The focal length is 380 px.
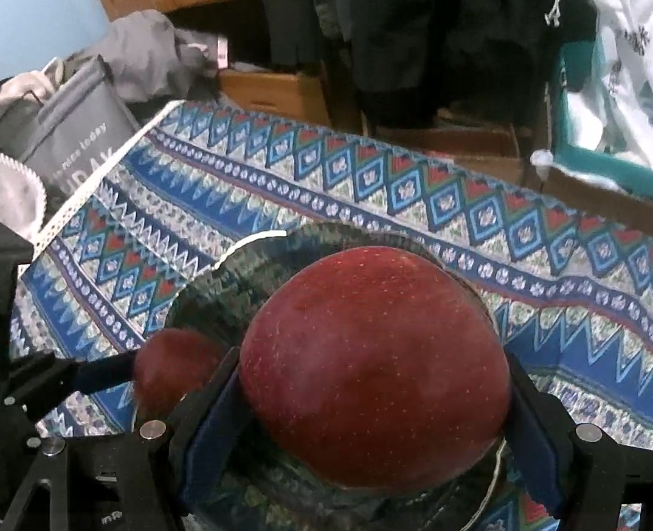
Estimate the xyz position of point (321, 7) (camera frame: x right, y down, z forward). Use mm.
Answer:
(-19, -381, 462)

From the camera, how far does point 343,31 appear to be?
463 mm

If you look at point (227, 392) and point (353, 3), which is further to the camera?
point (353, 3)

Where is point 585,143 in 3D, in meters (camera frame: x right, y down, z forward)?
(0.311, -0.149, 0.358)

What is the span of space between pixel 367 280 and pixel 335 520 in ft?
0.631

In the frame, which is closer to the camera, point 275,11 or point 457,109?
point 275,11

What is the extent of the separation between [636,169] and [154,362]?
0.456m

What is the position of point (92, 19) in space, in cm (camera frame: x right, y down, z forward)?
(-74.8, -73.3, 79.6)

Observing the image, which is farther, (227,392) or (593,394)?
(593,394)

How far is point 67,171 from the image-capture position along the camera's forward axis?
1.584 feet

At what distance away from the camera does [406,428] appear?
78 millimetres

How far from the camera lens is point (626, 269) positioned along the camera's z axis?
20.2 centimetres

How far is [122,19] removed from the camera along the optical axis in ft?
2.111

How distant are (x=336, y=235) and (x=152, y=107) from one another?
70.0 cm

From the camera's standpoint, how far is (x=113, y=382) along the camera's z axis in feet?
0.630

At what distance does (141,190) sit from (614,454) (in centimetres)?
47.5

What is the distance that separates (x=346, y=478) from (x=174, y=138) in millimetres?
467

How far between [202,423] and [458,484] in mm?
141

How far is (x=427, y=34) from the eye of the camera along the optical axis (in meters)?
0.432

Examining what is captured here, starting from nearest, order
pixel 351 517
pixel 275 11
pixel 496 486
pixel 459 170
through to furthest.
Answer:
pixel 496 486 → pixel 351 517 → pixel 459 170 → pixel 275 11

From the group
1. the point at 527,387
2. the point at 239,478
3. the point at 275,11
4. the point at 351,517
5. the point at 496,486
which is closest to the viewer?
the point at 527,387

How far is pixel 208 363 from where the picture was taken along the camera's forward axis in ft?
0.621

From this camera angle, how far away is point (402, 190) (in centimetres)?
31.1
